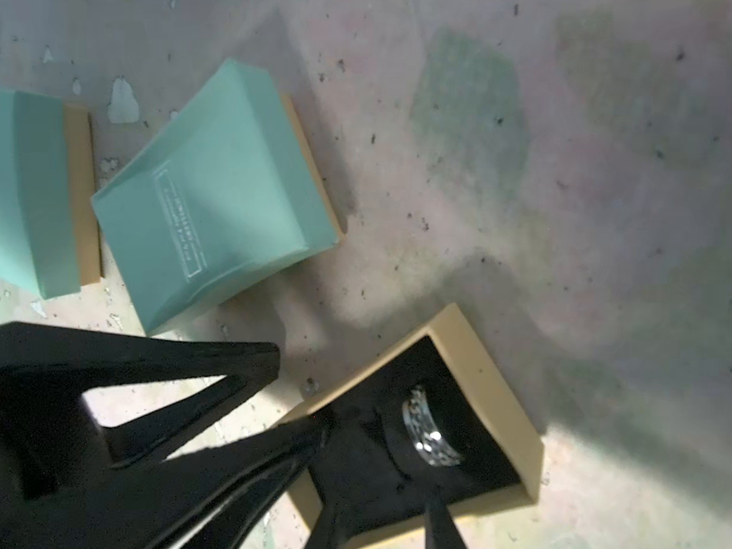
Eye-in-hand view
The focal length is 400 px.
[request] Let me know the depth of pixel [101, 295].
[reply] 20.7 cm.
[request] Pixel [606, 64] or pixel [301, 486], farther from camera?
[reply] Pixel [301, 486].
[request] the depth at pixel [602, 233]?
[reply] 10.0 cm.
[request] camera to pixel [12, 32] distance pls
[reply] 20.1 cm.
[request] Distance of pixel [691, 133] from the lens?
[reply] 8.9 cm.
